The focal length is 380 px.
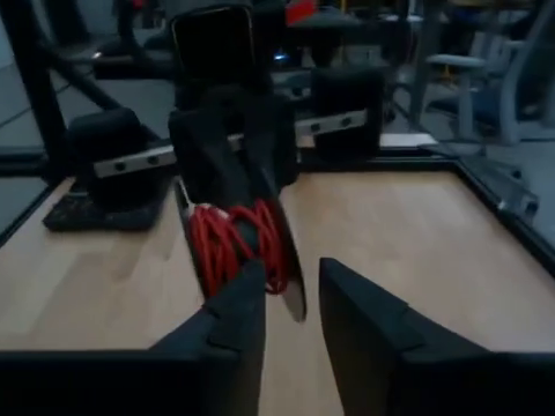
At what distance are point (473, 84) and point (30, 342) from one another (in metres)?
2.18

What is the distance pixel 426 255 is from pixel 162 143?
394mm

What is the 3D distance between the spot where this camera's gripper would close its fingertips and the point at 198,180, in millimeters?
123

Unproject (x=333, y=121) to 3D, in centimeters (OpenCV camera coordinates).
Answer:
(3.5, -5.5, 24.1)

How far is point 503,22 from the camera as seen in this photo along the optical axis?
399.6cm

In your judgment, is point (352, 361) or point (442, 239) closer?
point (352, 361)

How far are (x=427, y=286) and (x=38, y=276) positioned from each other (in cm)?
48.1

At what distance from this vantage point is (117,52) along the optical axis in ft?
3.29

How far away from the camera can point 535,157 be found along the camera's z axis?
2740 mm

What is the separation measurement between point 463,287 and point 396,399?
449 millimetres

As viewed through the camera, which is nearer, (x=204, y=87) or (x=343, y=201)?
(x=204, y=87)

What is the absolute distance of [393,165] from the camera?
717 mm

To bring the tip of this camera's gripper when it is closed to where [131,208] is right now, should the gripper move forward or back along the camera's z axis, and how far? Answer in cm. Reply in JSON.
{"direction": "forward", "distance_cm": 13.4}

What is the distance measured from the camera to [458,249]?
1.702ft

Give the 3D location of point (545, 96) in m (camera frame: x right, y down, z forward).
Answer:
(1.251, -0.523, 1.823)

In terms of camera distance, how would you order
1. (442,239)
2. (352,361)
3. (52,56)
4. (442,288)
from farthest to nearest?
1. (52,56)
2. (442,239)
3. (442,288)
4. (352,361)

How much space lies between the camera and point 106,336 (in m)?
0.38

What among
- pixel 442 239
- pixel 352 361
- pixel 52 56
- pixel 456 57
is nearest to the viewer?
pixel 352 361

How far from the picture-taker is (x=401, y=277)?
469 millimetres

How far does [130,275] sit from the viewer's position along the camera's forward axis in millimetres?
463

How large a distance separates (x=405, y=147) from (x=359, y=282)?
73.7 cm

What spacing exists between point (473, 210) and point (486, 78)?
1.68m

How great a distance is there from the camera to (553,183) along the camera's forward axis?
2431 millimetres

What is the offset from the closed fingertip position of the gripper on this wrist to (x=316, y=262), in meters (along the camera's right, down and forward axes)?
(0.045, 0.052, 0.380)

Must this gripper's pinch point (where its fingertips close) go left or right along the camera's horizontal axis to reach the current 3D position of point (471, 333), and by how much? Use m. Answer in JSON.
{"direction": "right", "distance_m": 0.196}

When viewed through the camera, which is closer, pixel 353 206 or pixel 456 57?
pixel 353 206

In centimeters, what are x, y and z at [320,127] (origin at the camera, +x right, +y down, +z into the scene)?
(2.7, -5.1, 24.2)
